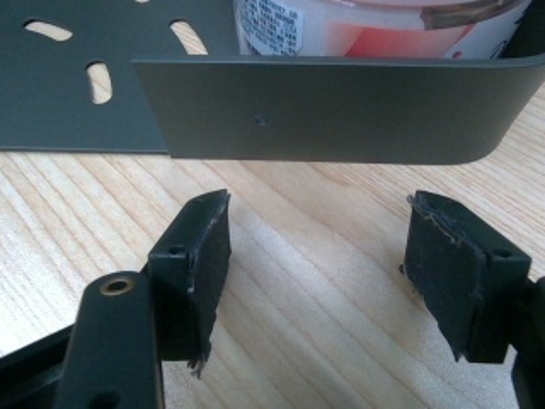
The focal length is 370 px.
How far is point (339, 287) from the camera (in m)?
0.105
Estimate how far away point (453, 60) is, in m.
0.092
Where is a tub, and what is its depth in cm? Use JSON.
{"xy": [365, 26], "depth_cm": 8.8}
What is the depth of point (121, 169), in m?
0.126
